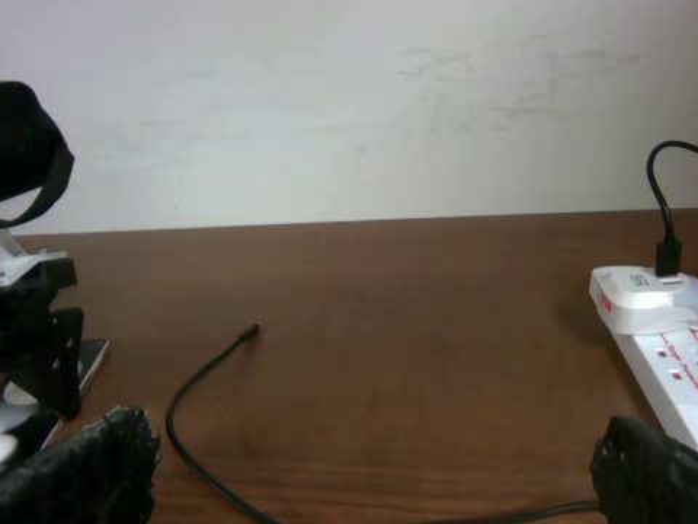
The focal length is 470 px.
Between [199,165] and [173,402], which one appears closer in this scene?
[173,402]

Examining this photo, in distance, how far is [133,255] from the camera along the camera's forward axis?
2.016 ft

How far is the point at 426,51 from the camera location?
0.531 m

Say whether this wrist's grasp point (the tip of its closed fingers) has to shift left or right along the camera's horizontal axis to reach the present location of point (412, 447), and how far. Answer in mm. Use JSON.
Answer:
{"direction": "right", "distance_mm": 35}

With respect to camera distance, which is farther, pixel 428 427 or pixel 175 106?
pixel 175 106

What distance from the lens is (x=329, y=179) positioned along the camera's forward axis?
0.616m

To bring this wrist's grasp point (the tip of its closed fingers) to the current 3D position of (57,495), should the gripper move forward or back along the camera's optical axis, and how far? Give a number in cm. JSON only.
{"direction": "back", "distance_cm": 2.3}

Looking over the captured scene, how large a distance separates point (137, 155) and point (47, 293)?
1.168 ft

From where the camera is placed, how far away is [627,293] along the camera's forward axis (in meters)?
0.326

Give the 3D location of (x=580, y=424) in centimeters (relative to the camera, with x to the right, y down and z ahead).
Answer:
(15.3, 10.7, 30.0)

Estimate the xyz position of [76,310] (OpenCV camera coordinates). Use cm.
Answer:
(-19.5, 3.5, 35.0)

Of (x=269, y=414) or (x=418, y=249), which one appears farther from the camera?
(x=418, y=249)

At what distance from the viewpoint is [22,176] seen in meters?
0.310

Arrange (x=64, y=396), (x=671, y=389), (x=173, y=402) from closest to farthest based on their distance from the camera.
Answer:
(x=671, y=389)
(x=64, y=396)
(x=173, y=402)

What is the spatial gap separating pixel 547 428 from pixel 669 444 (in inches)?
9.96

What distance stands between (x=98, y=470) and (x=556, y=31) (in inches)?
22.78

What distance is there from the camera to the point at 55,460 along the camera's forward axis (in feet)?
0.238

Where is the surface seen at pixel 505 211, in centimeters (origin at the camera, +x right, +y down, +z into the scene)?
(20.5, -6.6, 60.5)

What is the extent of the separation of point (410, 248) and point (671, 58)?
0.359 m

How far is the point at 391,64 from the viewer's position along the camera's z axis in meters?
0.541

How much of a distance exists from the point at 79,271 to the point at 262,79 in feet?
1.053

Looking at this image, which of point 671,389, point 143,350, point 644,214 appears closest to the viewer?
point 671,389

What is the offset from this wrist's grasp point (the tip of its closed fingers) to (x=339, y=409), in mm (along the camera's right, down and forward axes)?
(-12, 71, 244)

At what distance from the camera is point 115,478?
0.280 feet

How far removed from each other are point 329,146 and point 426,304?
0.259 m

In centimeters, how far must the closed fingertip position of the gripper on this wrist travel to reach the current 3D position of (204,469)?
25.4

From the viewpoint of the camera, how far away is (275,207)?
25.35 inches
